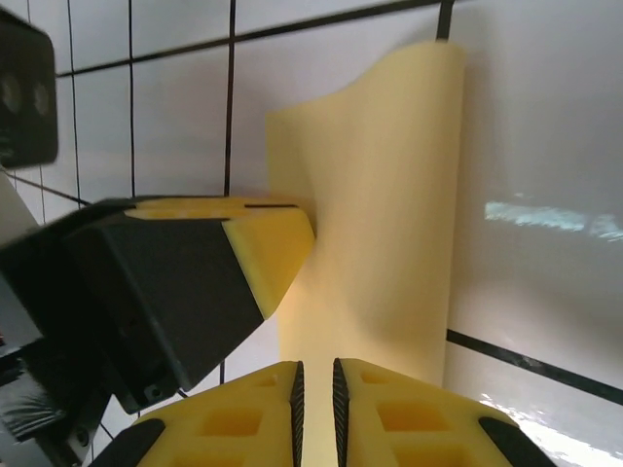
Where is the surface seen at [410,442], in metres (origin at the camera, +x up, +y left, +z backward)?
(-0.031, -0.015, -0.057)

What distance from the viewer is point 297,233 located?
14.0cm

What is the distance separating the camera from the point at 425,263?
11.6cm

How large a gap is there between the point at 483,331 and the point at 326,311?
59mm

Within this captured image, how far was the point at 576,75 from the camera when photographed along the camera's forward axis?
9.2 cm

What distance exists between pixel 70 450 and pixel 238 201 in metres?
0.096

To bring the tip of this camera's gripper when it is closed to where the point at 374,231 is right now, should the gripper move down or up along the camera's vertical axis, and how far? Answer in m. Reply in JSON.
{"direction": "up", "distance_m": 0.037}

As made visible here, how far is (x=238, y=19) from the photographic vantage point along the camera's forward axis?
0.551ft

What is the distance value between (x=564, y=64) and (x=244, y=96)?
12.2cm

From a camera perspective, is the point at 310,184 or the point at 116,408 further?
the point at 116,408

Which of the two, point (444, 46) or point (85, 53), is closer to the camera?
point (444, 46)

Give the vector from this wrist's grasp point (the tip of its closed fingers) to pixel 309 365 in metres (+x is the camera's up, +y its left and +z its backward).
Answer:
(-0.020, 0.003, -0.070)

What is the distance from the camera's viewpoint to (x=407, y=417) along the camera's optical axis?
70mm

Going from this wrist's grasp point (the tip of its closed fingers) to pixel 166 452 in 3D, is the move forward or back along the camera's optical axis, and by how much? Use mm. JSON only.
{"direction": "back", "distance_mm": 38}

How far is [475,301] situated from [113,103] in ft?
0.841

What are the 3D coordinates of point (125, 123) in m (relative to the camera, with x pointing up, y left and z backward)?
(0.075, 0.121, -0.249)

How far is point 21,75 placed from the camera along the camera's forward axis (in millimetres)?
116

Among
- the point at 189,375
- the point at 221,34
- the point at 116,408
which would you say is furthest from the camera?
the point at 116,408

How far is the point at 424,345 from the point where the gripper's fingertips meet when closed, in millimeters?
44

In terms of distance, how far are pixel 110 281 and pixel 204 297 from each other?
1.10 inches

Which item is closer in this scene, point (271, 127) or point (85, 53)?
point (271, 127)

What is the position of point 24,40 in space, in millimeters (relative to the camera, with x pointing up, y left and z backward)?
(60, 88, -117)

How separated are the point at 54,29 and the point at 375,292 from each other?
13.93 inches

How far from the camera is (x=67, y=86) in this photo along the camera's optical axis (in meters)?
0.307

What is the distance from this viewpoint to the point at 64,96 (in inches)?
12.38

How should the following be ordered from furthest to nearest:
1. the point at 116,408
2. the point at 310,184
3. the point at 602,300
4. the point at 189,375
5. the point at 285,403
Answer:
the point at 116,408 > the point at 310,184 > the point at 189,375 > the point at 602,300 > the point at 285,403

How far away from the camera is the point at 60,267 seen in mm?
112
